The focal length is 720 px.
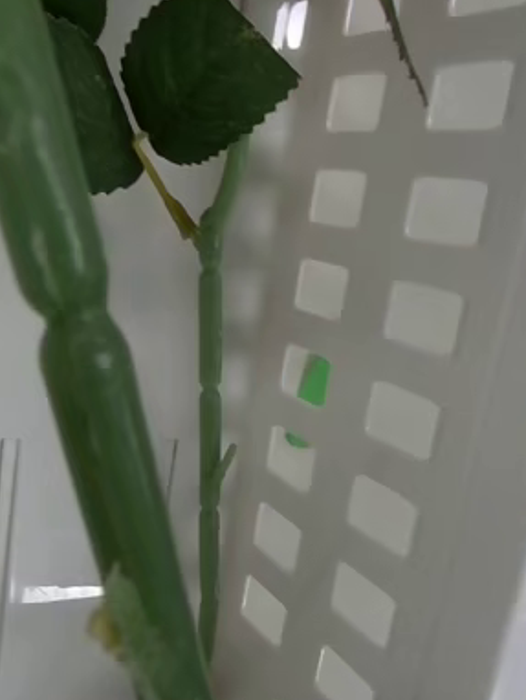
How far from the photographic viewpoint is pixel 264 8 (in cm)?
19.7

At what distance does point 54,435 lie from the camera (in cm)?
19.4

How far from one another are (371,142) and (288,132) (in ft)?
0.10

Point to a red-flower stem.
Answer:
(87, 405)

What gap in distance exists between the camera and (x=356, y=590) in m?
0.19

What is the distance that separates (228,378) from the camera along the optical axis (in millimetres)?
212

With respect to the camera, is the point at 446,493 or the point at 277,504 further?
the point at 277,504

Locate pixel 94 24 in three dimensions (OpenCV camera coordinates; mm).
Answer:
(-35, -67, 149)

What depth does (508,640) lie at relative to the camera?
146 millimetres

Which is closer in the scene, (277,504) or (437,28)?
(437,28)

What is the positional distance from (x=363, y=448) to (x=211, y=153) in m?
0.08

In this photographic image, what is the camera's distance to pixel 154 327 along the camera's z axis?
0.20m

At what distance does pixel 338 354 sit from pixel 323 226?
0.116 ft

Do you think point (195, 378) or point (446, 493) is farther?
point (195, 378)

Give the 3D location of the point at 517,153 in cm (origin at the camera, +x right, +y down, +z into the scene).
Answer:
(5.2, -4.0, 14.9)

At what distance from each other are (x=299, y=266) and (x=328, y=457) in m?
0.05

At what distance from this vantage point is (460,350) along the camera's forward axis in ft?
0.53

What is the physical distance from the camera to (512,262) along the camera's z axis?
5.87 inches
